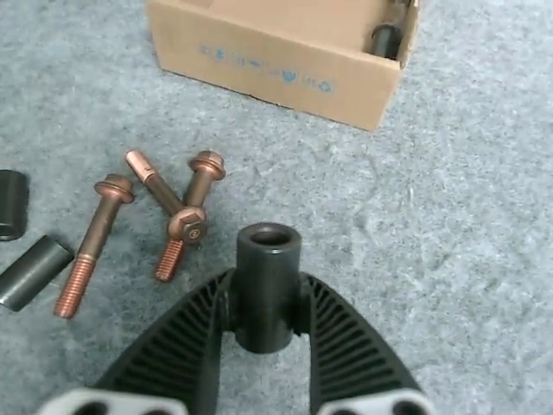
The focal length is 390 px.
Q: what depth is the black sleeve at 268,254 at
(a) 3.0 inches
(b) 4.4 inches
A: b
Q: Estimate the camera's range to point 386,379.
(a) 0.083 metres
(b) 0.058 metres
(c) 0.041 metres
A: a
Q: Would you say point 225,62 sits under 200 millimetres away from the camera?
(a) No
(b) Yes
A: a
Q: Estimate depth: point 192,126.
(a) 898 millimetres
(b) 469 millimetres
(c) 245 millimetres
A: c
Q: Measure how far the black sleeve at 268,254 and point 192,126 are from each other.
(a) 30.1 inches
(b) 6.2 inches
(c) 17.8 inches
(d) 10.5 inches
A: b
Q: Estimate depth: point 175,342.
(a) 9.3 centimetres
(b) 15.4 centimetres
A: a
